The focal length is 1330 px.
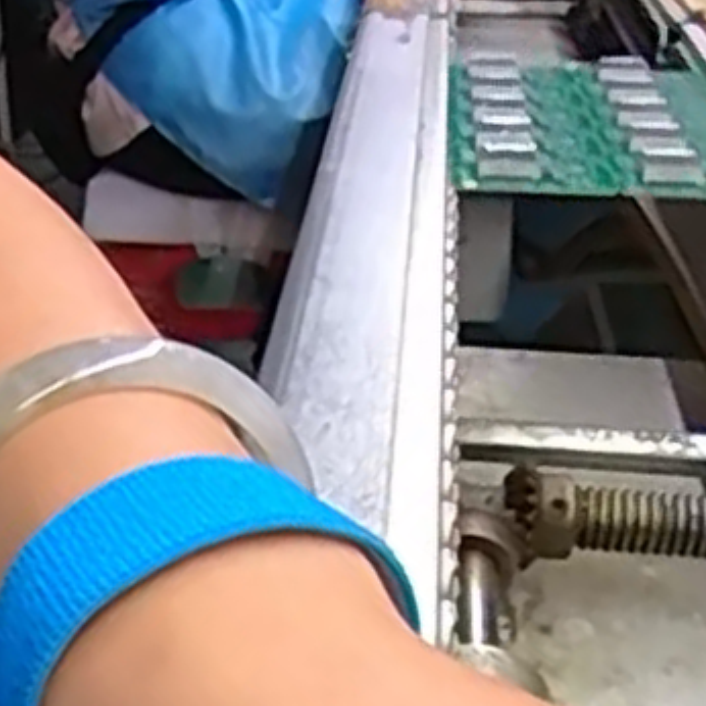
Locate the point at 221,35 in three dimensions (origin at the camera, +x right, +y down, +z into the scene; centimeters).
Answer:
(-14.6, -35.3, 145.5)

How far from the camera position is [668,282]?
119.8 centimetres

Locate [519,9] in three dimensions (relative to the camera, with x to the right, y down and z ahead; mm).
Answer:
(161, -334, 1291)

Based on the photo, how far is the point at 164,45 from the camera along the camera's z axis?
143.7 cm

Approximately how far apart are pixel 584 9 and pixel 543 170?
80.6 cm

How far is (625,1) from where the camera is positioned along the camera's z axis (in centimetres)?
105.0

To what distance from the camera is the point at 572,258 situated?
1.293 m

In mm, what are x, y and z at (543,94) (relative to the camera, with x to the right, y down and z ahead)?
(94, -128, 661)

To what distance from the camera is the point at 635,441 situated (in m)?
0.494

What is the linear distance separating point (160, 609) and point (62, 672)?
0.045ft

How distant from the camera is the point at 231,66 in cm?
144.2

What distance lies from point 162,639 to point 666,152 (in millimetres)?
452

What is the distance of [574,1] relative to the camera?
130.3cm

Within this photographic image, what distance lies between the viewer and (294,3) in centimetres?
152.2

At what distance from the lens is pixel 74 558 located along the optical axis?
0.558ft
